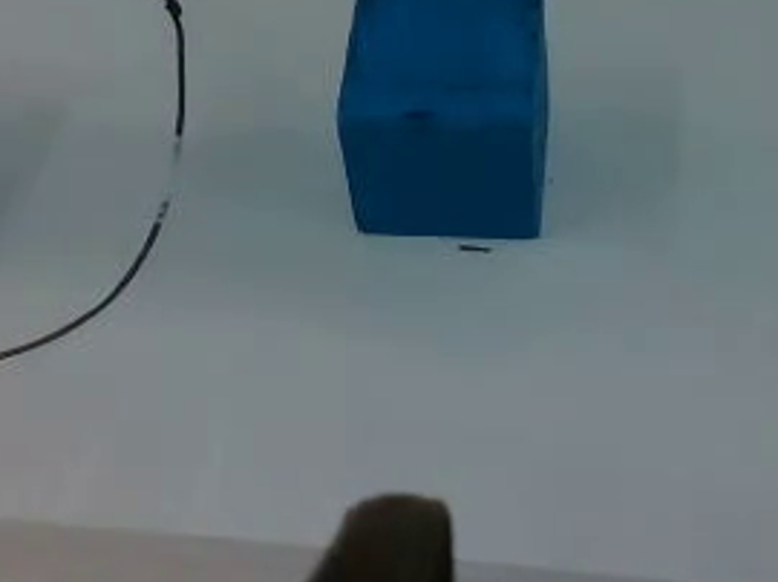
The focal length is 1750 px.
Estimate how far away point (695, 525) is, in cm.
40.7
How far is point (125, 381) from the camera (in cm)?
44.2
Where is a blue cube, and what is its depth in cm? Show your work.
Location: (445, 96)
Edge pixels: (338, 109), (546, 109)
Span in the image = 546 - 338 = 208 px
True span ≈ 5.1 cm
Depth = focal length · true span / span in the image = 1750 · 5.1 / 208 = 42.9 cm
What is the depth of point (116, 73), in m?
0.510
